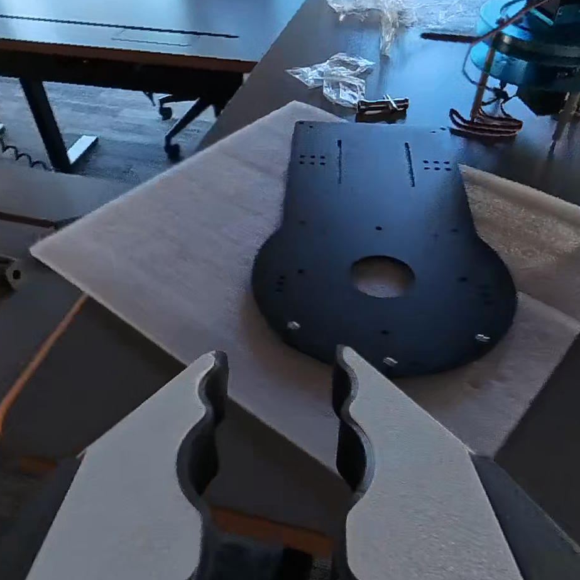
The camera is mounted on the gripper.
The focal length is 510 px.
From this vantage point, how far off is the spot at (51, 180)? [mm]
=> Approximately 1120 mm
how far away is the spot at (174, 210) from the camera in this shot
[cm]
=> Approximately 38.3 cm
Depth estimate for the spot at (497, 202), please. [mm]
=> Approximately 390 mm
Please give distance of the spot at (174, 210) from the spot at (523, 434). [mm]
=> Approximately 273 mm
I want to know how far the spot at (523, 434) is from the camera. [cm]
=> Approximately 24.6 cm
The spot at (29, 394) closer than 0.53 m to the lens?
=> Yes
